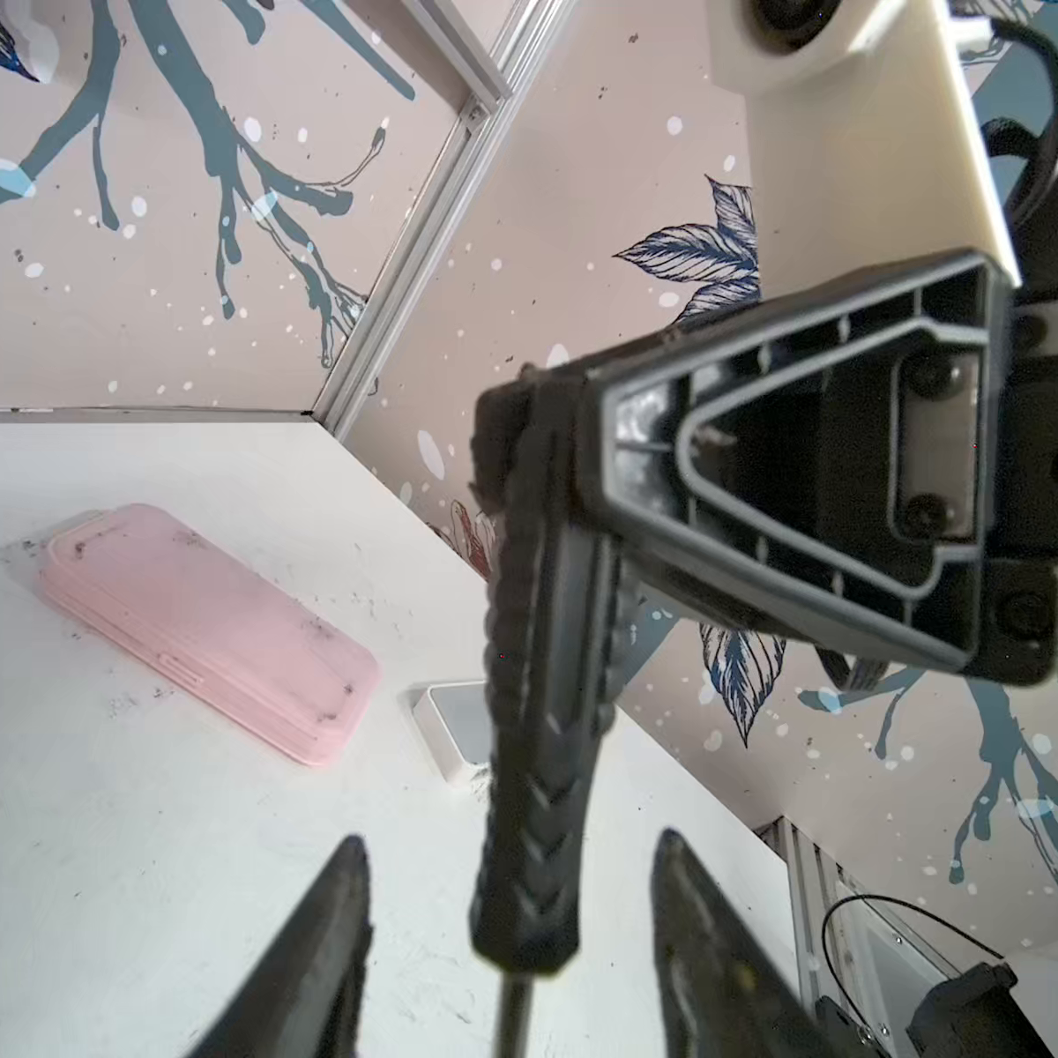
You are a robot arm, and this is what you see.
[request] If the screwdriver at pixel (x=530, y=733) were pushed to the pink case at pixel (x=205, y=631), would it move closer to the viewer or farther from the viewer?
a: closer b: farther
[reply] b
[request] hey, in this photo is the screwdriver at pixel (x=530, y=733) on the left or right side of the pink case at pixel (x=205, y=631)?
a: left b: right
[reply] b
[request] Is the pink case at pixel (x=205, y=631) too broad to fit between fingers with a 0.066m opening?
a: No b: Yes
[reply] b
